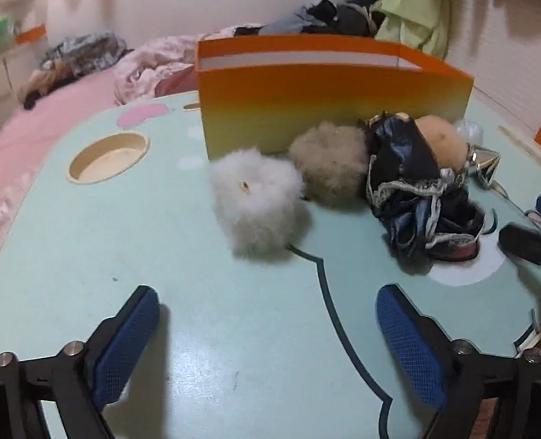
More than 40 cm between the camera and the orange box at (x=332, y=104)? (Y/N) -> N
Give the depth of the white pompom at (x=256, y=202) relative to the camera. Measure in cm. -> About 12.2 cm from the camera.
What distance is there between point (x=304, y=156) and the beige pompom at (x=329, y=164), in cm? -> Best guess: 1.5 cm.
Judging by depth only, is the table at (x=221, y=356) nearer to the viewer than the beige pompom at (x=329, y=164)? (Y/N) -> Y
